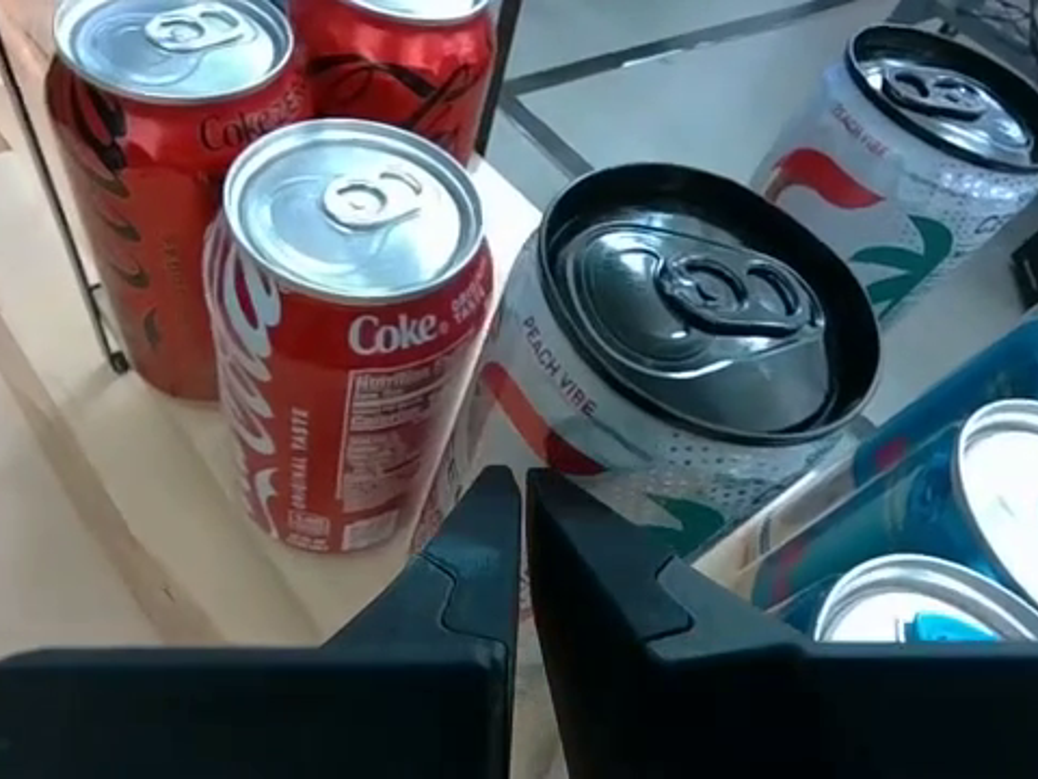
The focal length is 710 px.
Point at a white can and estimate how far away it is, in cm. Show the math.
Pixel: (913, 159)
Edges: (828, 68), (987, 237)
Size in pixels = √((987 - 828)² + (237 - 68)²) = 232 px
Actual size ≈ 5.3 cm
Distance from the camera = focal length × actual size / size in pixels = 710 × 5.3 / 232 = 16.2 cm
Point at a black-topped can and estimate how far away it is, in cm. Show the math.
Pixel: (677, 368)
Edges: (491, 332), (822, 454)
Size in pixels = √((822 - 491)² + (454 - 332)²) = 353 px
Actual size ≈ 5.5 cm
Distance from the camera = focal length × actual size / size in pixels = 710 × 5.5 / 353 = 11.1 cm
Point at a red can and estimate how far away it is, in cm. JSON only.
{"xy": [347, 258], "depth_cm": 13.8}
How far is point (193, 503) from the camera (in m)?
0.28
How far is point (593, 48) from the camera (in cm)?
219.8
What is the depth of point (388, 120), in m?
0.21
